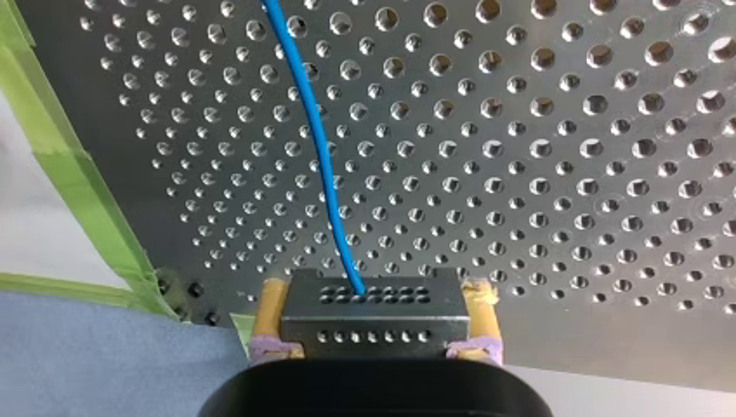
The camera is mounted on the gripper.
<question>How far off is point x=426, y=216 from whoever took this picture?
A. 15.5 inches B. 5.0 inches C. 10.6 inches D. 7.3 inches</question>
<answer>C.</answer>
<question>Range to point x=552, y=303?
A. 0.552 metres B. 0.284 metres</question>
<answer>B.</answer>
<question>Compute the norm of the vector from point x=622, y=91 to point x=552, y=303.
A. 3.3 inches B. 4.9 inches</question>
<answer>B.</answer>
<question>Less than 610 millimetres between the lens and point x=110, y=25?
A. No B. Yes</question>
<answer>B.</answer>
